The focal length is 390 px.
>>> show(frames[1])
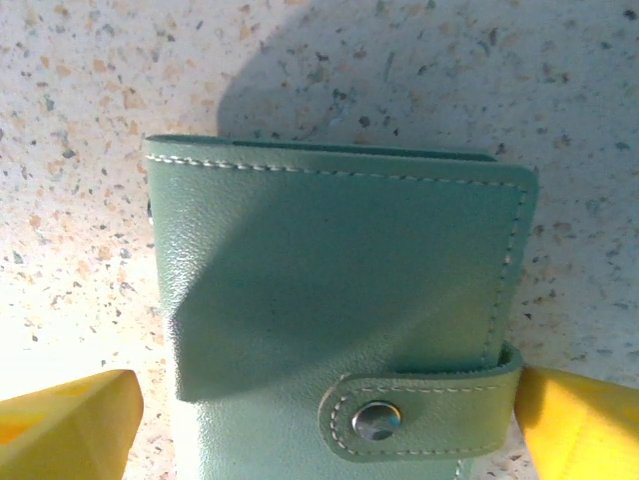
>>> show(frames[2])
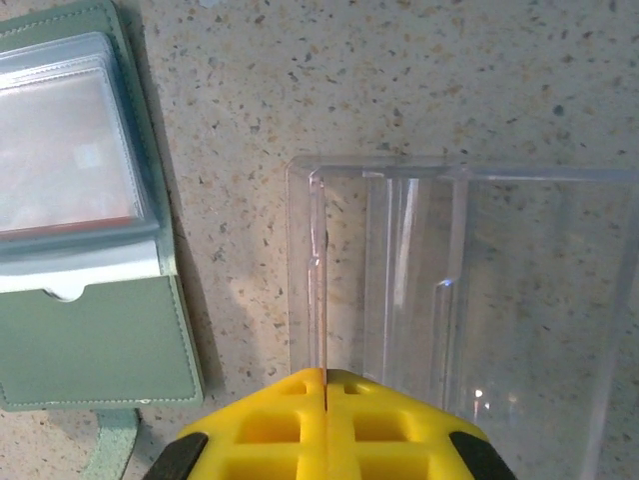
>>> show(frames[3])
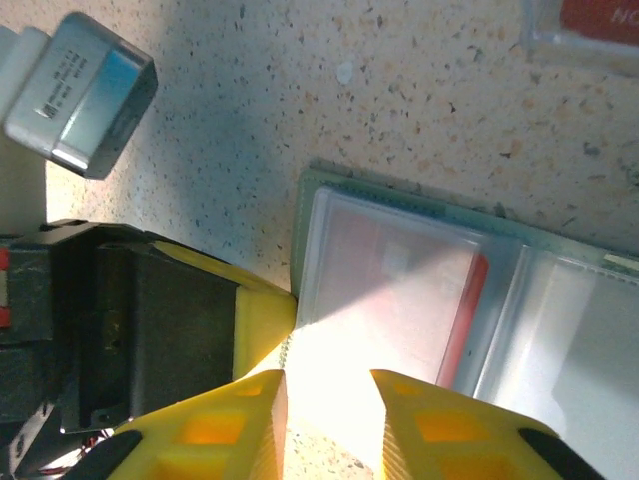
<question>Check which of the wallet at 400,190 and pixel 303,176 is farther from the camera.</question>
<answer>Pixel 303,176</answer>
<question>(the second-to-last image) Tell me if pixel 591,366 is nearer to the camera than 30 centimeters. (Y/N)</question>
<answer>Y</answer>
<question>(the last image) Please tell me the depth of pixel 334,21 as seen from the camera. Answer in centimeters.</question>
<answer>13.9 centimeters</answer>
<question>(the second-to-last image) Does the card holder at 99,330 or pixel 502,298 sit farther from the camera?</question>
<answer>The card holder at 99,330</answer>
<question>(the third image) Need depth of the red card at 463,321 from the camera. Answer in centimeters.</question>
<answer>11.3 centimeters</answer>
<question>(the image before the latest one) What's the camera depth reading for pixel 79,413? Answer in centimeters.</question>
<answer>18.9 centimeters</answer>
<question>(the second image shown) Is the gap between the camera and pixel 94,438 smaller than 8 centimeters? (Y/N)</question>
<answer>N</answer>
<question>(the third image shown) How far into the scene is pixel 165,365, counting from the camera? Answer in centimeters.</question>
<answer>12.8 centimeters</answer>
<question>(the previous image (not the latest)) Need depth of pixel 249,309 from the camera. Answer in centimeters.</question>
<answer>16.0 centimeters</answer>
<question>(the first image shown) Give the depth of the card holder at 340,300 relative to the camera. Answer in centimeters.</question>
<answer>7.8 centimeters</answer>
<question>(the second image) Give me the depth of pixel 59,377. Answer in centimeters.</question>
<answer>17.5 centimeters</answer>
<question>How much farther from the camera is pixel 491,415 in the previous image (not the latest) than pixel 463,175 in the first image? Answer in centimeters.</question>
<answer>8.4 centimeters</answer>
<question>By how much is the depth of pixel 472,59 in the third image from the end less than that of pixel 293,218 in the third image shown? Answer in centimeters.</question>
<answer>8.8 centimeters</answer>
